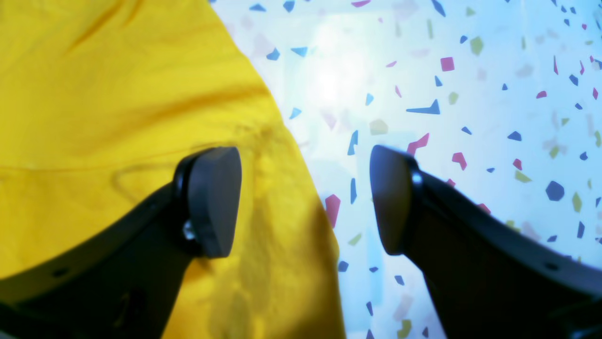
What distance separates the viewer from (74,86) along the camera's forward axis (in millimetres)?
131

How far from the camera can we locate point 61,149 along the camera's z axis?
5.03 inches

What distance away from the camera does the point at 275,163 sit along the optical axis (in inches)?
5.69

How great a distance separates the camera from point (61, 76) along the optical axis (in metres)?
0.13

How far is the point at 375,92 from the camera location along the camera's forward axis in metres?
0.16

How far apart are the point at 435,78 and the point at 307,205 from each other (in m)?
0.12

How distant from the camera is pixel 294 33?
0.507 ft

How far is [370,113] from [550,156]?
0.14 meters

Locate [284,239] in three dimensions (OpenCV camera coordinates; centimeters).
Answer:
(-0.9, 3.7, 13.9)

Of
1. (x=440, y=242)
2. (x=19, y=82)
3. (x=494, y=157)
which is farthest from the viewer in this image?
(x=494, y=157)

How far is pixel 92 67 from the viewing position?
0.437 feet

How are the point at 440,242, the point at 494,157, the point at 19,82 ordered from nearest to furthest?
1. the point at 440,242
2. the point at 19,82
3. the point at 494,157

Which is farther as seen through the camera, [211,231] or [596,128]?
[596,128]

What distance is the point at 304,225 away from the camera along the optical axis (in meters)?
0.14

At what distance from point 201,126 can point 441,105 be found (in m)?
0.15

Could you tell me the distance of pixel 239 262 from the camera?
5.42 inches

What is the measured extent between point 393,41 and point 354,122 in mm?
61

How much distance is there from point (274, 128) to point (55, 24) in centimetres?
12.5

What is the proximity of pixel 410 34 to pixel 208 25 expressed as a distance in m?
0.13

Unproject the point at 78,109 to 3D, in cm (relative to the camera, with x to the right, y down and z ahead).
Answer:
(-11.4, -3.1, 13.1)

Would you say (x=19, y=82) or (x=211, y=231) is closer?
(x=211, y=231)

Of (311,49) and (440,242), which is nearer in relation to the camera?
(440,242)

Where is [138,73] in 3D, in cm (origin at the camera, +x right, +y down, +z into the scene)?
(-8.7, -5.1, 13.7)
